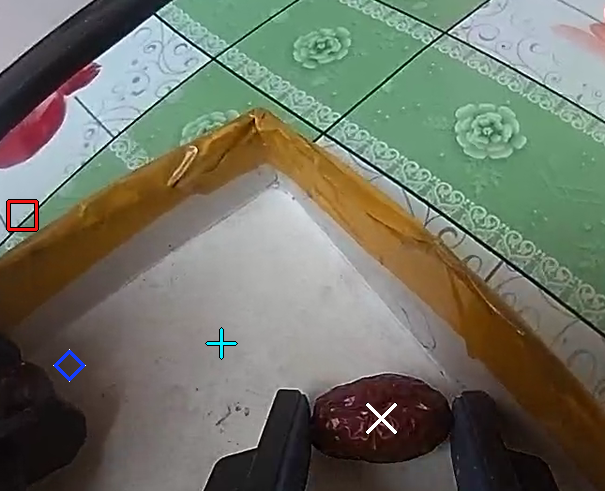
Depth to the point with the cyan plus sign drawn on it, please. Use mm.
143 mm.
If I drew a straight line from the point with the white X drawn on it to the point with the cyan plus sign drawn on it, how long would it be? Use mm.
48 mm.
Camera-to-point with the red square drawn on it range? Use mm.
181 mm.
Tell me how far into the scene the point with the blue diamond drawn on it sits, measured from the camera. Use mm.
148 mm.
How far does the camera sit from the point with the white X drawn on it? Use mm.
113 mm.
